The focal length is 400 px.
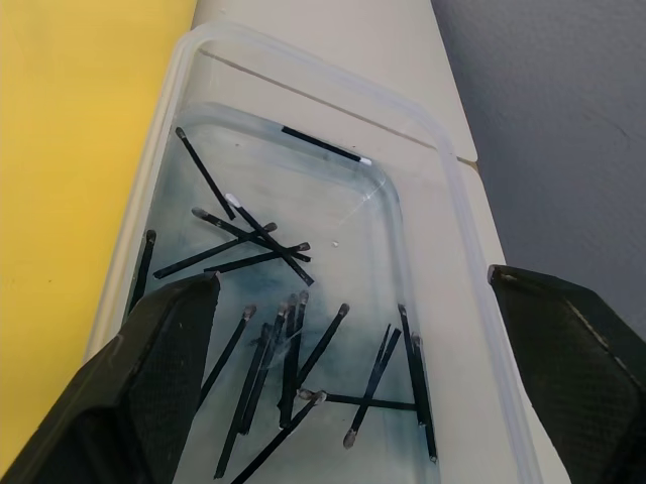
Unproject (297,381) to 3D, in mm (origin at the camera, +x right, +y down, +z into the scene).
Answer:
(-12, 62, 172)

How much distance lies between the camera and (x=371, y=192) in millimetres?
255

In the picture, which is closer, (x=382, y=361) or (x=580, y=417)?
(x=580, y=417)

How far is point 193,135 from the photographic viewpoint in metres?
0.199

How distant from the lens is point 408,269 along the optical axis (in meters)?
0.241

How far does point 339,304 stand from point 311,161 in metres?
0.090

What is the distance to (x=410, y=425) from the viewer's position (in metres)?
0.194

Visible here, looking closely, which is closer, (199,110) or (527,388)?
(527,388)

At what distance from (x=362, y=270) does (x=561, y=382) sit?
0.151 metres

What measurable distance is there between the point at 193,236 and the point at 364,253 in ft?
0.321

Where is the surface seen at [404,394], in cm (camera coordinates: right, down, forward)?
(4.0, 7.9, 19.9)

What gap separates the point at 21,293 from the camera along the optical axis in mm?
136

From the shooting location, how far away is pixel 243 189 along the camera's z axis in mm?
204

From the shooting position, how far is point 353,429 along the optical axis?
0.178m

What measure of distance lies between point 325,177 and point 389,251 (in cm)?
5.9

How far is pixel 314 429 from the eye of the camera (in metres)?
0.168

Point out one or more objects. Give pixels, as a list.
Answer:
- clear tray (304, 86)

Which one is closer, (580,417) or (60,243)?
(580,417)
